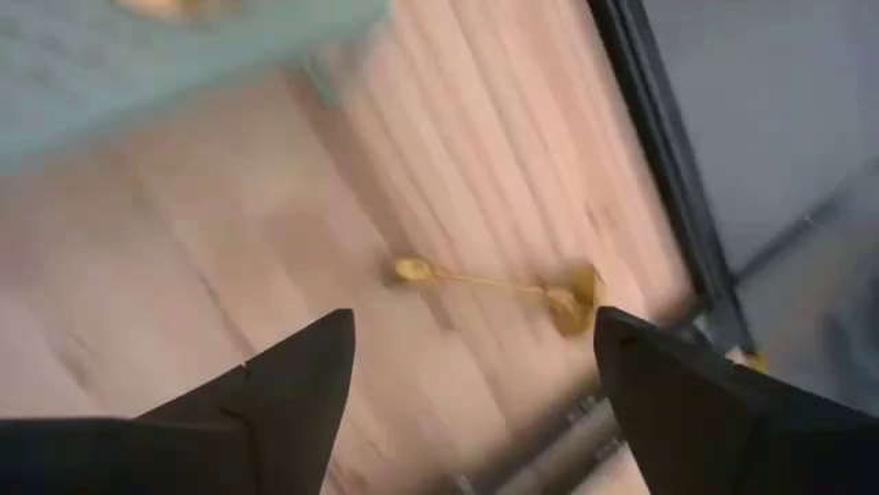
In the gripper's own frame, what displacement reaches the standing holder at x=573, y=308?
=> right 0.111 meters; down 0.132 meters; forward 0.255 meters
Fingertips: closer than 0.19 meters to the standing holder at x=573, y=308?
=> nope
